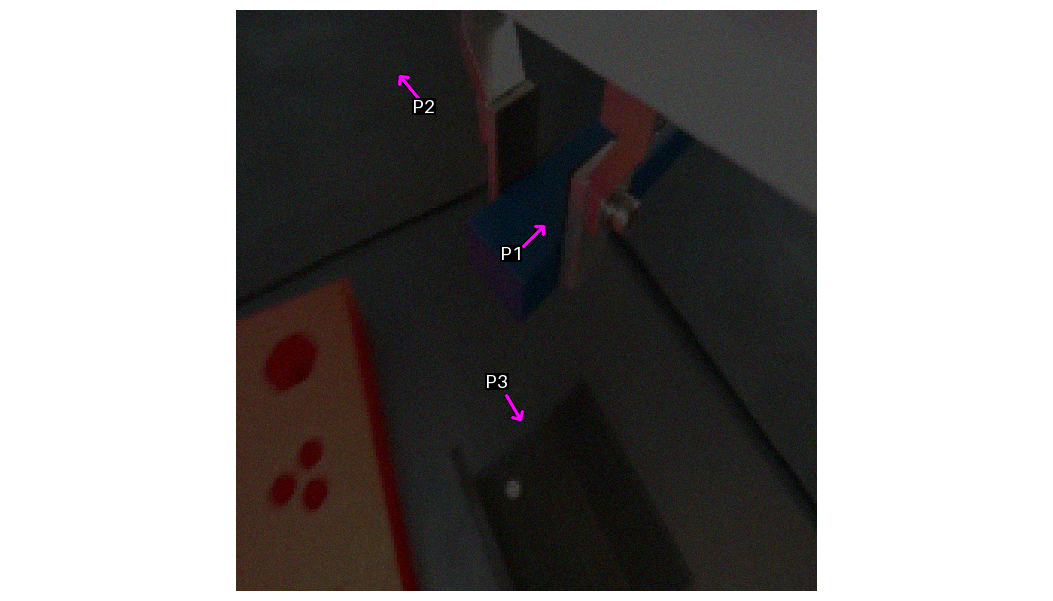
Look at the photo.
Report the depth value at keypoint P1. Around 14.3 cm
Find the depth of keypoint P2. Around 34.3 cm
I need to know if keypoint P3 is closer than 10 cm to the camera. No
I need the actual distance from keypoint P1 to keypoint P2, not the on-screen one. Around 27.5 cm
